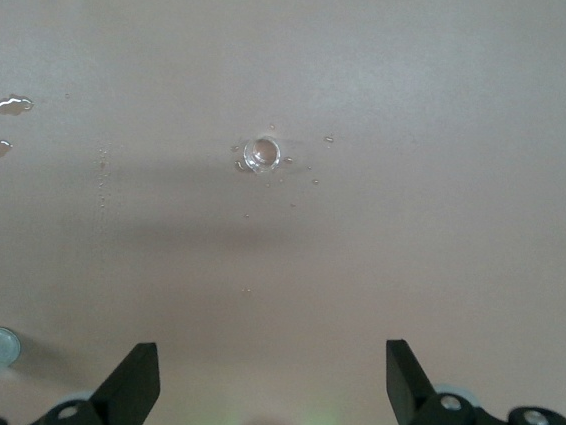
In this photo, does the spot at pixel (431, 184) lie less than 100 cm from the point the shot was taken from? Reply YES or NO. YES
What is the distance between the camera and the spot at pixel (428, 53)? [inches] about 22.1 in
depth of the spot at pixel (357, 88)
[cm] about 57.7 cm
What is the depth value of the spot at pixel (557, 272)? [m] about 0.632 m
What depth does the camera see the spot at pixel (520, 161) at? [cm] about 59.3 cm
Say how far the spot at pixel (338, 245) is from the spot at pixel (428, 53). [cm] about 32.6 cm
